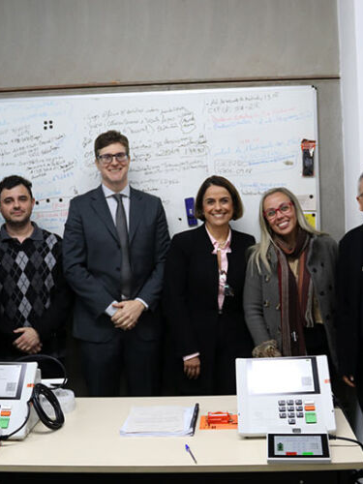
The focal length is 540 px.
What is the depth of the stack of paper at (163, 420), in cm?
198.4
